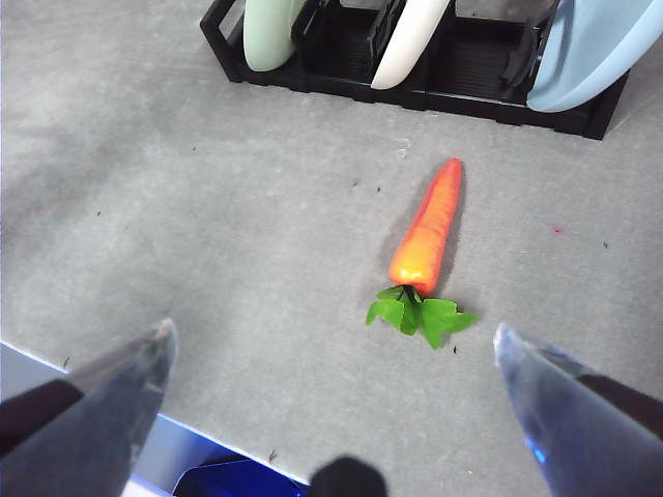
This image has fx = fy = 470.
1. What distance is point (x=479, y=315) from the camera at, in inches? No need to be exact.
15 in
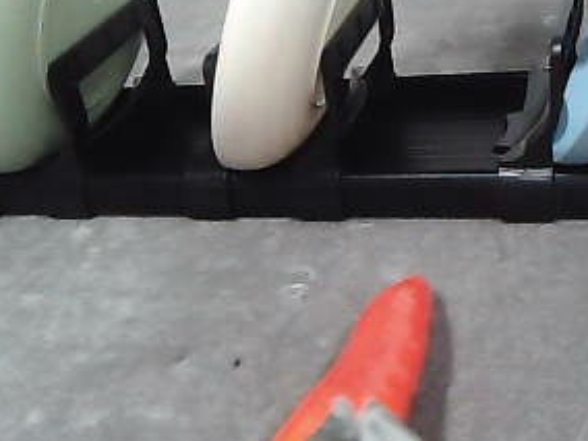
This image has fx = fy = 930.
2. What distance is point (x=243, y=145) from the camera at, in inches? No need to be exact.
15 in
